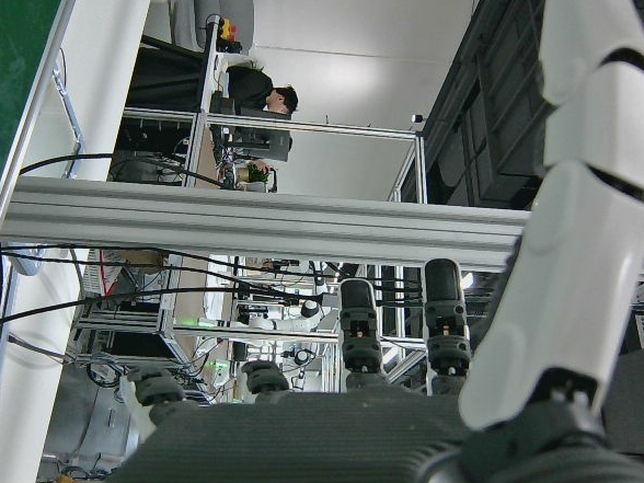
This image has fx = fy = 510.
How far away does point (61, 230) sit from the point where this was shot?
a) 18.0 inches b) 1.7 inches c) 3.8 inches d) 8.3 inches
a
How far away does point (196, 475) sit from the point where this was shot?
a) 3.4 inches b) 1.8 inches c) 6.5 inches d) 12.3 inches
a
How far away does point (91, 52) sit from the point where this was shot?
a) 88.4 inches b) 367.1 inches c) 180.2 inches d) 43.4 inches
d
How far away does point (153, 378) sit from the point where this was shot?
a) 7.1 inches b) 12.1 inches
a
